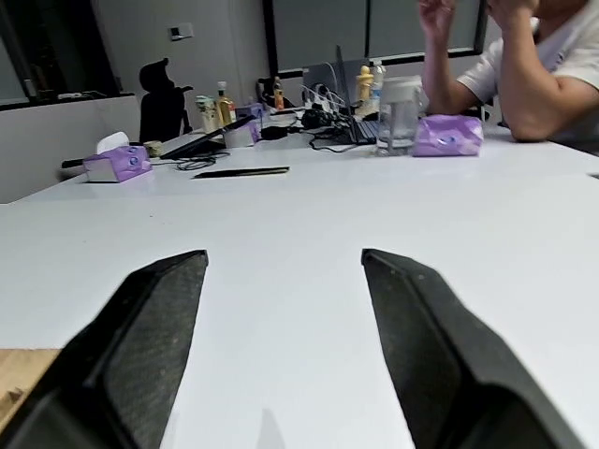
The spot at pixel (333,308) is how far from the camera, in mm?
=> about 232 mm
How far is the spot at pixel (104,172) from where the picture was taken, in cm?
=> about 65.1 cm
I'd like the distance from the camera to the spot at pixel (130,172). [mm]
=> about 675 mm
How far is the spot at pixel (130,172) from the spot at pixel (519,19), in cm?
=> about 88.8 cm
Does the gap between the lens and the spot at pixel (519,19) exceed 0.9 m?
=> no
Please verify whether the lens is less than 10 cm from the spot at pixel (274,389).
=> no
